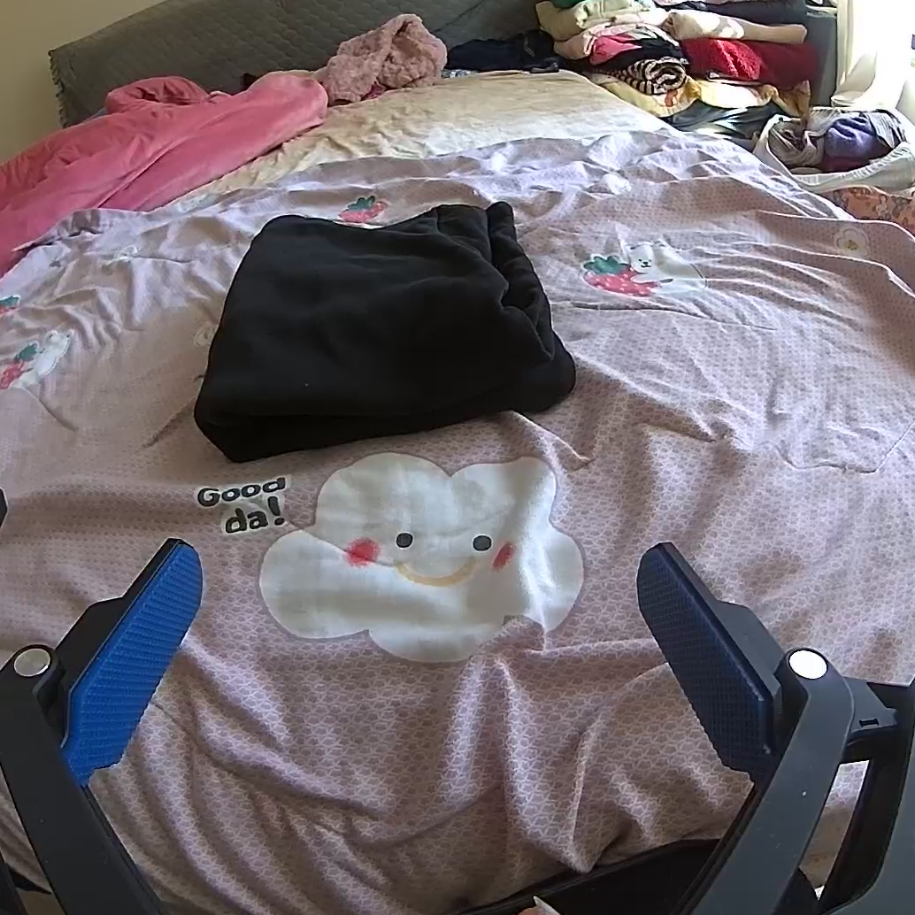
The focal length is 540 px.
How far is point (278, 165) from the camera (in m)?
0.93
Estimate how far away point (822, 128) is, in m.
1.04
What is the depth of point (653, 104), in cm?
133.7
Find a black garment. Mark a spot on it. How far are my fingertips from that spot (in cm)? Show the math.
Where the fingertips would meet: pixel (424, 547), depth ≈ 12.9 cm
Black garment: pixel (416, 325), depth ≈ 26.9 cm
Forward = object depth - fingertip depth = 26.9 - 12.9 = 14.0 cm
Right of the fingertips ≈ -0.3 cm
Down from the fingertips ≈ -7.2 cm
Total distance = √(forward² + right² + down²) = √(14.0² + (-0.3)² + (-7.2)²) = 15.7 cm
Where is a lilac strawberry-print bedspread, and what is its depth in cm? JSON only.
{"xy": [416, 704], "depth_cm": 17.8}
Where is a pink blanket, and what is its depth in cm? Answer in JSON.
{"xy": [165, 137], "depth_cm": 93.9}
